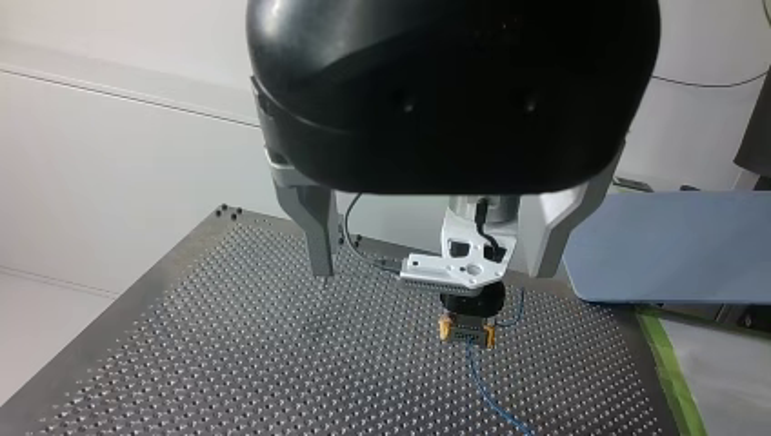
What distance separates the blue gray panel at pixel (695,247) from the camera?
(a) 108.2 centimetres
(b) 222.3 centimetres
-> a
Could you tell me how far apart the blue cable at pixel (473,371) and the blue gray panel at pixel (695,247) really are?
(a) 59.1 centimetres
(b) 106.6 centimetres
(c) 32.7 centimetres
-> a
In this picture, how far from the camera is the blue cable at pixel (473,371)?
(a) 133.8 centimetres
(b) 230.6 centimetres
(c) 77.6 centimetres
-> c
